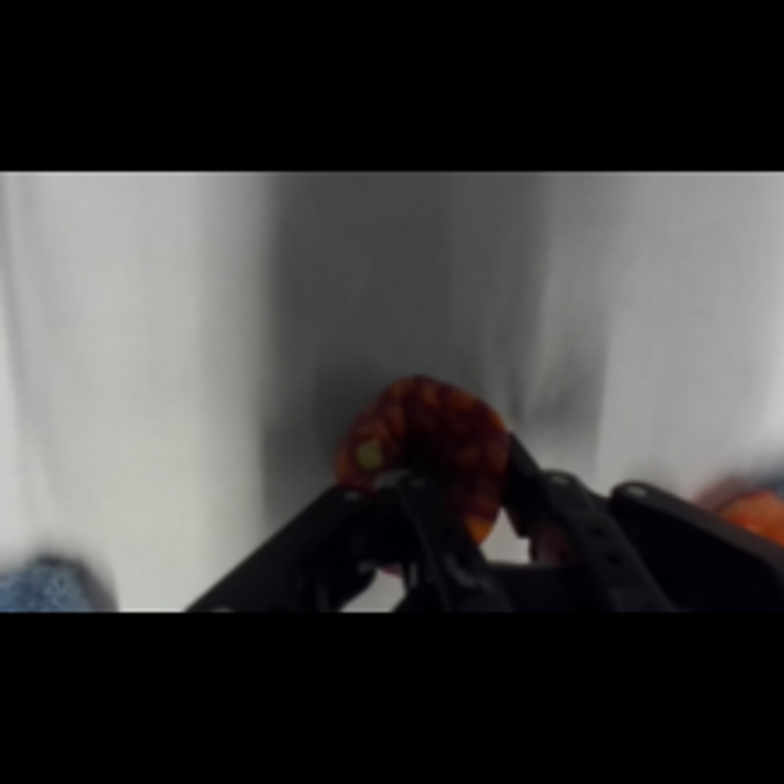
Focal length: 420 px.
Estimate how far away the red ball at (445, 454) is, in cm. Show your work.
True span ≈ 5.0 cm
Edge pixels: (360, 419), (502, 477)
Span in the image = √((502 − 360)² + (477 − 419)²) = 153 px
Distance = focal length × true span ÷ span in the image = 420 × 5.0 ÷ 153 = 13.7 cm
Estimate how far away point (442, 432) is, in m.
0.14
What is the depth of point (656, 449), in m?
0.19
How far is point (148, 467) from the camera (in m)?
0.17
